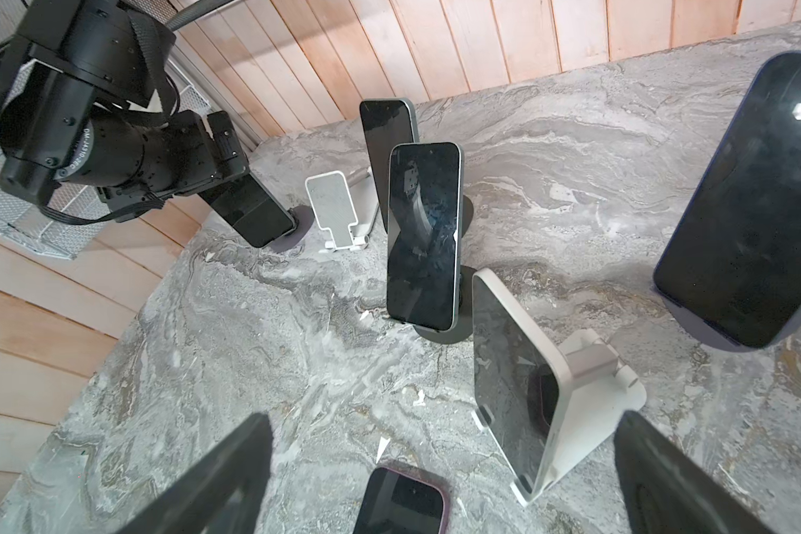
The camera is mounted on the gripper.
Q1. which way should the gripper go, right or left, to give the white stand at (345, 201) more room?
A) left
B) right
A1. B)

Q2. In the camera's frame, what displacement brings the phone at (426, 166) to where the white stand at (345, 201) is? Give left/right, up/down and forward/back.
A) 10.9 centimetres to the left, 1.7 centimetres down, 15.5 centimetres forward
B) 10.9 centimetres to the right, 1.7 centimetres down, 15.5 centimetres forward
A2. A)

